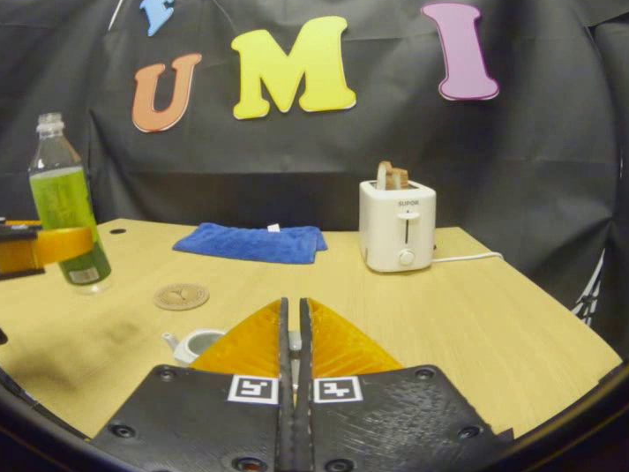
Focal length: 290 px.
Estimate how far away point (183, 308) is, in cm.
38.4
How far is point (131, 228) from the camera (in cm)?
91.0
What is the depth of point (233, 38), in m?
0.819
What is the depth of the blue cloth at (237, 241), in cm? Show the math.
Real size ≈ 36.3 cm
Opposite edges: (180, 240), (326, 245)
Size in the image = sqrt((326 - 180)^2 + (245 - 240)^2) = 146 px
Depth = focal length * real size / size in the image = 290 * 36.3 / 146 = 72.1 cm
